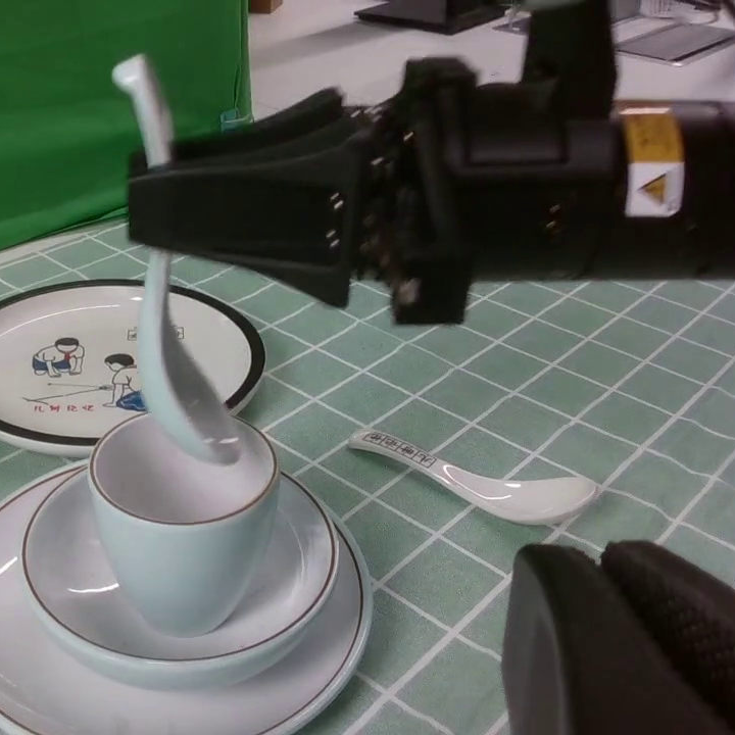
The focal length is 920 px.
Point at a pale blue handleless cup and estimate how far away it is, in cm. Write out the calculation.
Pixel: (183, 506)
Edges: (96, 522), (271, 530)
Size in the image = √((271 - 96)² + (530 - 522)²) = 175 px
Physical size ≈ 6.6 cm
Distance = focal length × physical size / size in the image = 920 × 6.6 / 175 = 34.7 cm
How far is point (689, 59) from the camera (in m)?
1.322
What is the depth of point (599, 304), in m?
0.675
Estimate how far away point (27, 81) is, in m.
0.685
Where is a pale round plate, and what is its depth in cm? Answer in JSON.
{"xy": [38, 358], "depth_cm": 57.5}
